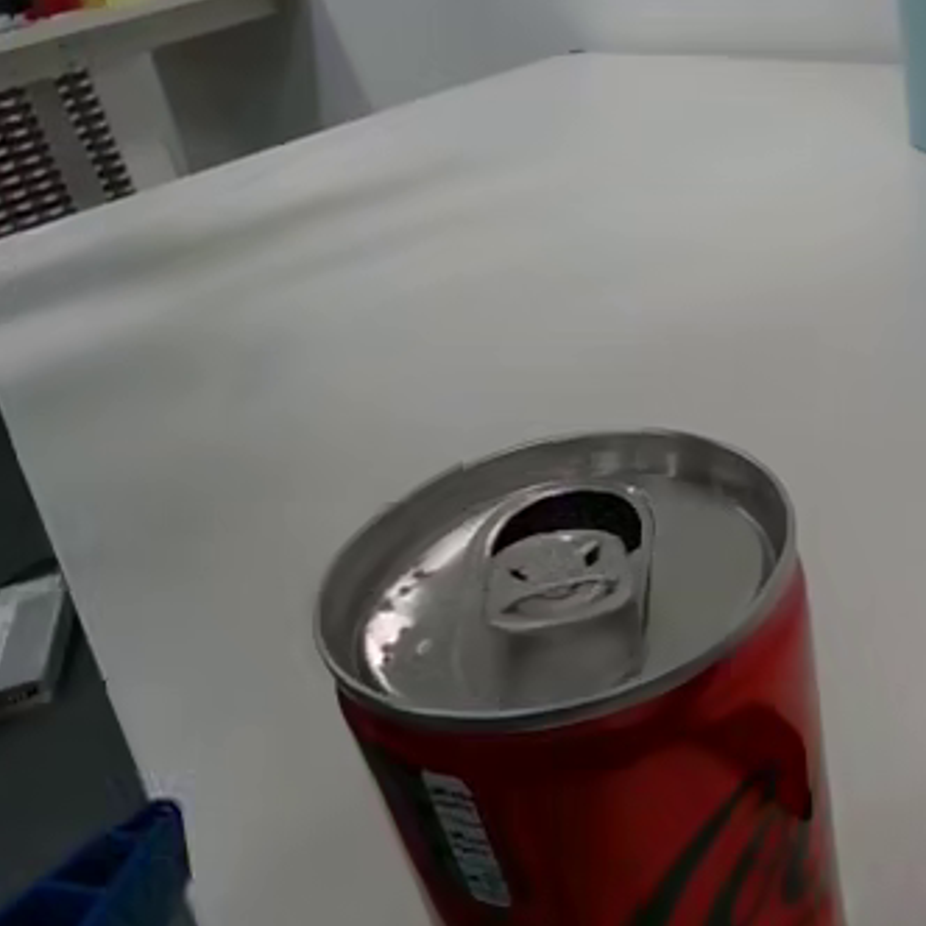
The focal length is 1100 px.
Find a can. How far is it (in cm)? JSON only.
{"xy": [615, 840], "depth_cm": 10.4}
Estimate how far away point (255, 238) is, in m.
0.697
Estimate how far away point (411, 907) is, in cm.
21.1
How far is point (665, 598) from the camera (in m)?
0.112
